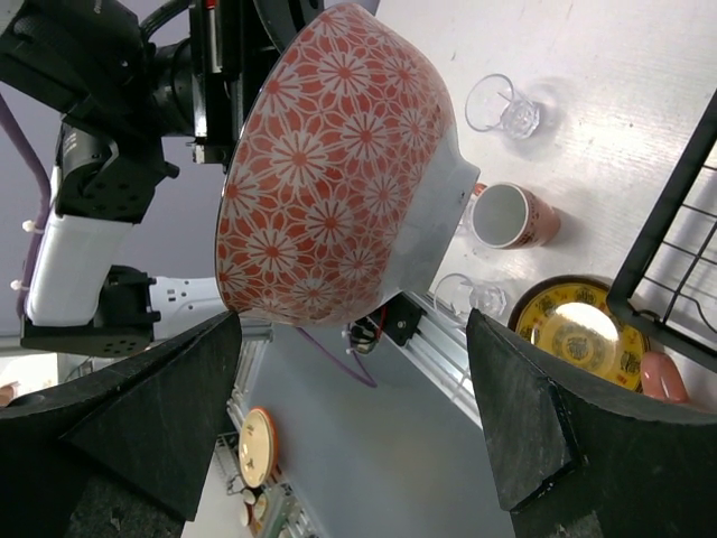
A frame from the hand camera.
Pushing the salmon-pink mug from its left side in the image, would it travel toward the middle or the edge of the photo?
the edge
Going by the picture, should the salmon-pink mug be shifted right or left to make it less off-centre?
left
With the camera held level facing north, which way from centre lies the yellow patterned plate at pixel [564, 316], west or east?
east
